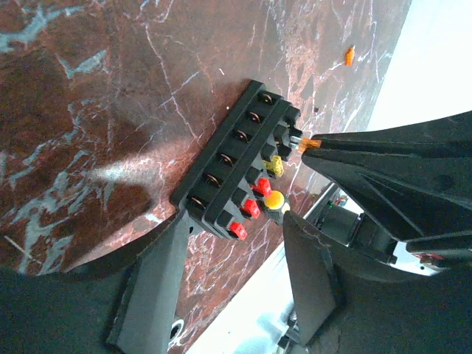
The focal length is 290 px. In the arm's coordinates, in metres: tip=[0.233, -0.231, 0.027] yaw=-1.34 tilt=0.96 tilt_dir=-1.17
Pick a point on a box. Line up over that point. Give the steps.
Box: at (236, 158)
Spot straight below the gripper: (214, 207)
Gap right in the picture ≈ 0.027 m
Gap up in the picture ≈ 0.013 m
Picture right, in the arm's axes = (cos(yaw), sin(yaw)) = (cos(-1.34), sin(-1.34)) = (0.229, -0.973)
Picture up, in the arm's axes = (-sin(yaw), cos(yaw)) = (0.973, 0.229)
Move = gap right * picture right + gap up * picture up = 0.027 * (0.229, -0.973) + 0.013 * (0.973, 0.229) = (0.019, -0.023) m
Target = tip + move = (0.233, -0.231) + (0.019, -0.023) = (0.252, -0.254) m
Distance to move = sqrt(0.019^2 + (-0.023)^2) = 0.030 m
Lined up already (within 0.02 m)? 0.030 >= 0.02, so no
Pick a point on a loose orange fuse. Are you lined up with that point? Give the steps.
Loose orange fuse: at (350, 55)
Spot straight below the gripper: (214, 207)
Gap right in the picture ≈ 0.274 m
Gap up in the picture ≈ -0.004 m
Picture right, in the arm's axes = (cos(yaw), sin(yaw)) = (cos(-1.34), sin(-1.34)) = (0.229, -0.973)
Picture up, in the arm's axes = (-sin(yaw), cos(yaw)) = (0.973, 0.229)
Move = gap right * picture right + gap up * picture up = 0.274 * (0.229, -0.973) + (-0.004) * (0.973, 0.229) = (0.059, -0.268) m
Target = tip + move = (0.233, -0.231) + (0.059, -0.268) = (0.292, -0.499) m
Distance to move = sqrt(0.059^2 + (-0.268)^2) = 0.274 m
Lined up (within 0.02 m)? 0.274 >= 0.02, so no
